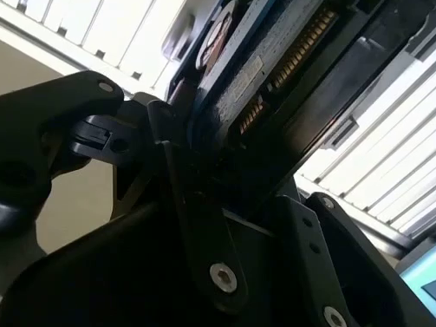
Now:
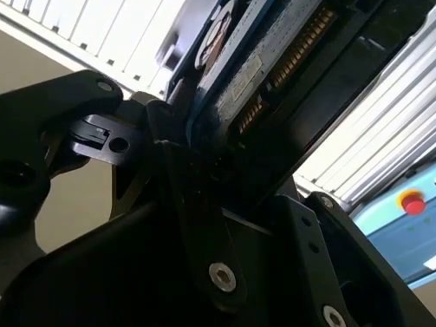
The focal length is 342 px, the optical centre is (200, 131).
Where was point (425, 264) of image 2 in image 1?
out of view
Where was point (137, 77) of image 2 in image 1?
[136, 75]
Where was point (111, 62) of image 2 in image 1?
[101, 55]
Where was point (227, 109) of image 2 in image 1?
moved
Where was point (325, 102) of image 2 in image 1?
moved
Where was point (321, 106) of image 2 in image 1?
moved
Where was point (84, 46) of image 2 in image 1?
[63, 33]
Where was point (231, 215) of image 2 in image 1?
on the gripper
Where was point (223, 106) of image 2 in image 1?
moved
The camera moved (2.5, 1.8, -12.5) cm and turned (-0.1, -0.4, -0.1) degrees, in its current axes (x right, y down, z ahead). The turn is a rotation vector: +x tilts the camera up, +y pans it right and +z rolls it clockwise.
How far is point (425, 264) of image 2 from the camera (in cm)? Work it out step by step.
Same point in image 1: out of view, so can't triangulate
Estimated depth ≈ 58.6 cm
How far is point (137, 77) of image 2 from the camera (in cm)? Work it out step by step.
Same point in image 1: (136, 75)
Lens distortion: small
Corrected for the turn = (136, 75) rotated by (0.1, 0.4, 0.1) degrees = (139, 74)
Shift in y = 74 − 77 = -3 px, too small to triangulate
Estimated depth ≈ 47.5 cm
